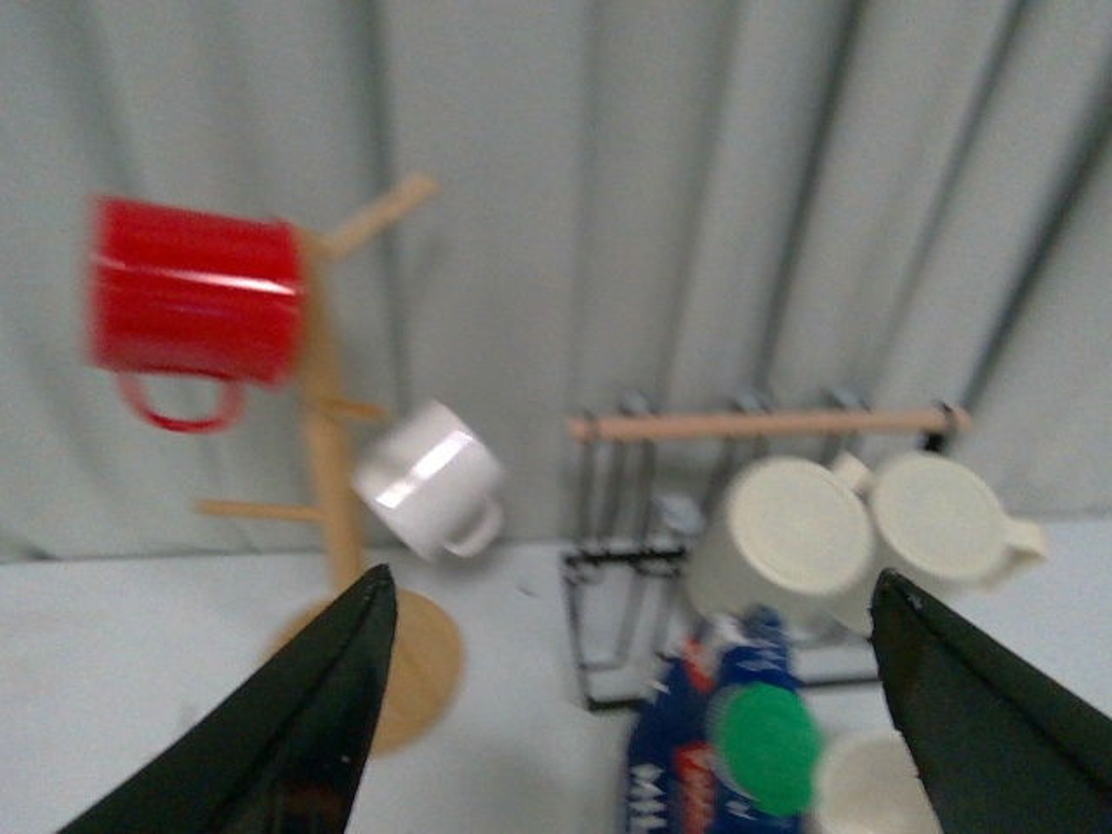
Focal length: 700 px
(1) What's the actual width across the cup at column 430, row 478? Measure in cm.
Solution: 6.6 centimetres
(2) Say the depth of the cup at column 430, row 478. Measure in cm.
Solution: 37.1 centimetres
